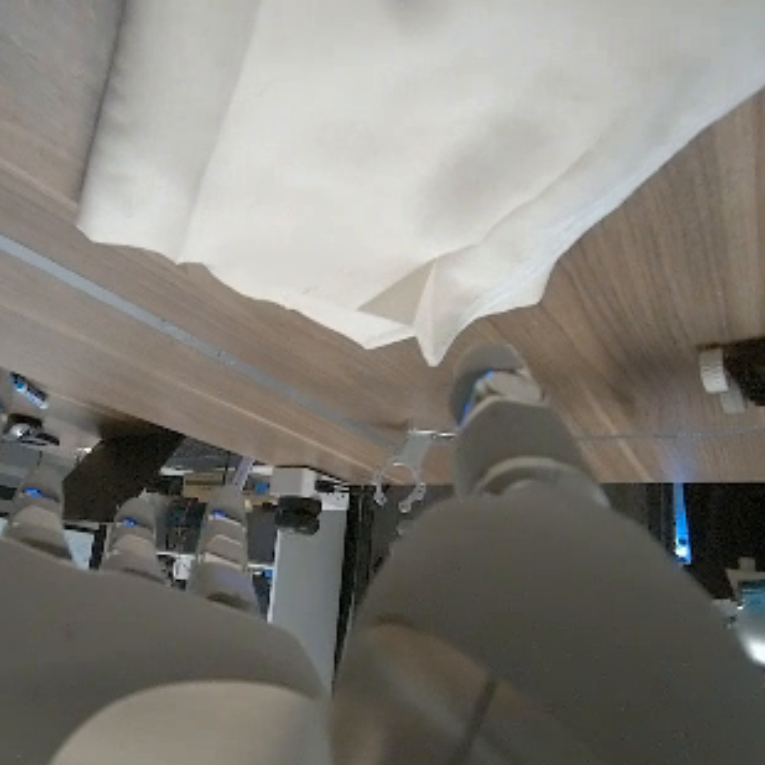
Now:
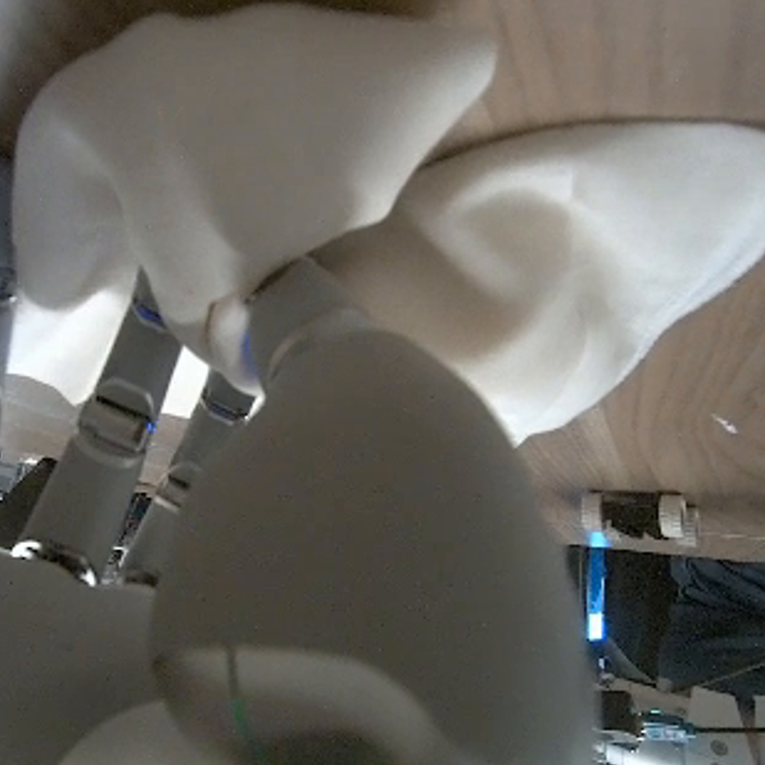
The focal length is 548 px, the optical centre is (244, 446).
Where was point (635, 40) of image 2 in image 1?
out of view
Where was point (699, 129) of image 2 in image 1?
out of view
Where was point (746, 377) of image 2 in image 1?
out of view
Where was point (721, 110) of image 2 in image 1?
out of view
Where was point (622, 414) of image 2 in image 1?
out of view
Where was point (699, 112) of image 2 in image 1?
out of view
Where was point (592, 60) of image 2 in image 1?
out of view
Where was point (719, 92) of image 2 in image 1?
out of view
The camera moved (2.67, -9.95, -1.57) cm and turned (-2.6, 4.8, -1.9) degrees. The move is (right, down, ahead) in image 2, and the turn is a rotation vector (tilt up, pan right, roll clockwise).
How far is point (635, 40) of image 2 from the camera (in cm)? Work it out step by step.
Match in image 1: out of view, so can't triangulate
Depth ≈ 8.2 cm
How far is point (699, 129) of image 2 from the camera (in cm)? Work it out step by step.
Match in image 1: out of view, so can't triangulate
Depth ≈ 9.6 cm
